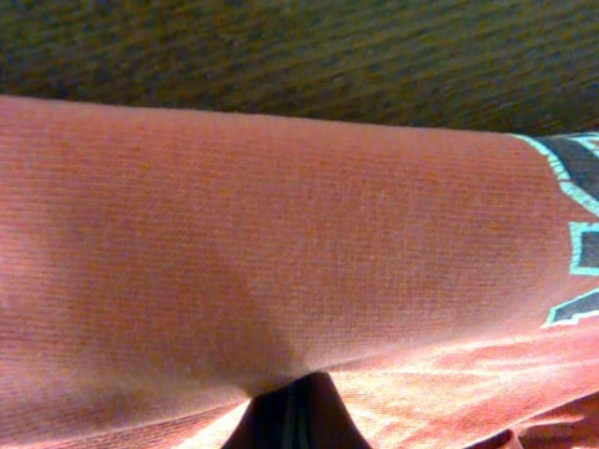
Between the surface at (46, 220) and the surface at (567, 364), the one that lies farther from the camera is the surface at (567, 364).
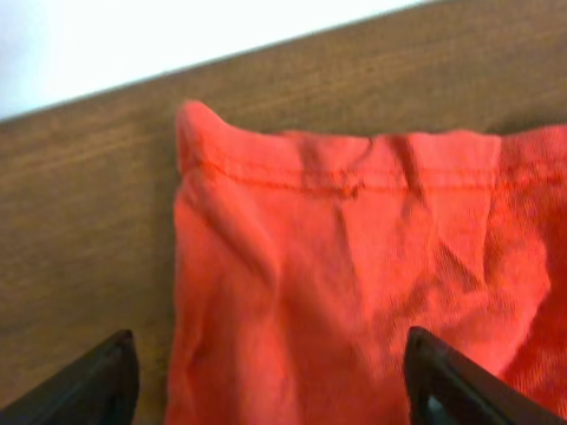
Between the surface at (490, 87) and the surface at (18, 371), the one that lies farther from the camera is the surface at (490, 87).
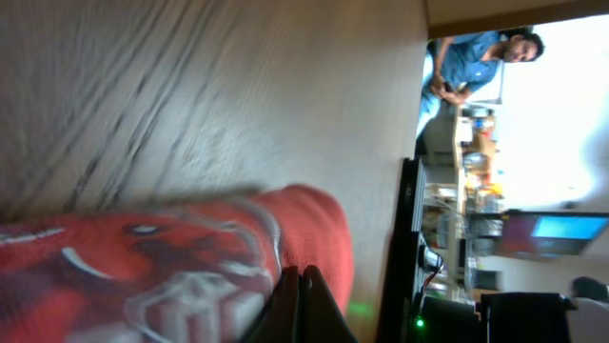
Between the surface at (224, 15) and the surface at (505, 190), the one that lies farther from the camera is the surface at (505, 190).
